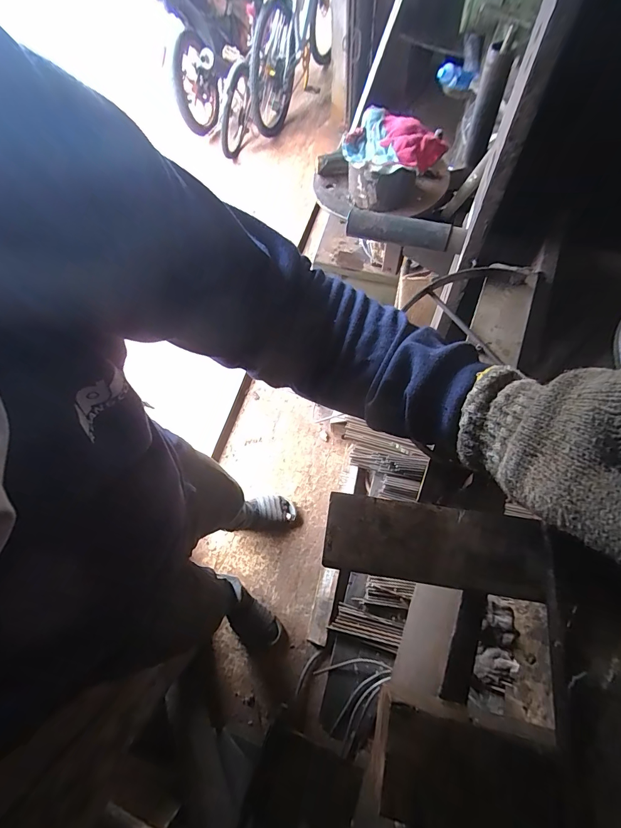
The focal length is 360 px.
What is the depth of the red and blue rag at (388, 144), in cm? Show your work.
Endpoints: (347, 133), (445, 154)
Actual span ≈ 15.4 cm
Span in pixels = √((445 − 347)² + (154 − 133)²) = 100 px
Distance from the camera = focal length × actual span ÷ span in pixels = 360 × 15.4 ÷ 100 = 55.4 cm
